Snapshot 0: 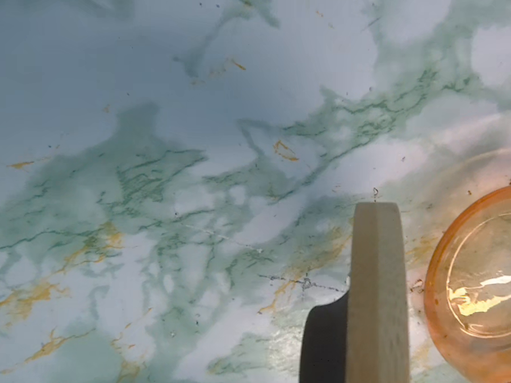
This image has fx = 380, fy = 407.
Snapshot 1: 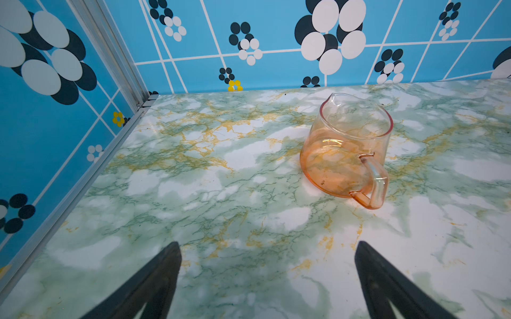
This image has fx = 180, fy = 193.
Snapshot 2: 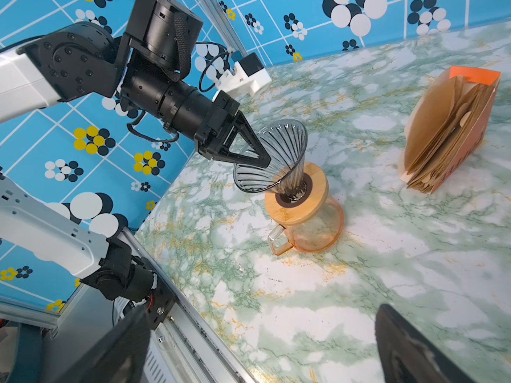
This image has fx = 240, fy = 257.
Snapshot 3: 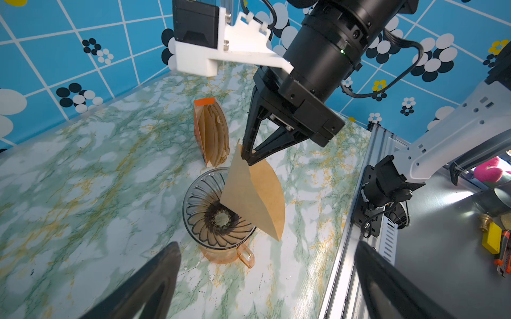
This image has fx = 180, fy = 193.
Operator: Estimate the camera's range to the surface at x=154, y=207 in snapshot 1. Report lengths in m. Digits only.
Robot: 0.222
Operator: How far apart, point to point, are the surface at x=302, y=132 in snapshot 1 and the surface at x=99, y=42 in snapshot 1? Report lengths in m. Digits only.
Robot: 0.427
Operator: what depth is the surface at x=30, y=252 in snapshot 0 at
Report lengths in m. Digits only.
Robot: 0.200
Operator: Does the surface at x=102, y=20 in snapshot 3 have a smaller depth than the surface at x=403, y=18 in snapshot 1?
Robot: No
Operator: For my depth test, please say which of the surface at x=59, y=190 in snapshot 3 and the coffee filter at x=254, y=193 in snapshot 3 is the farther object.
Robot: surface at x=59, y=190 in snapshot 3
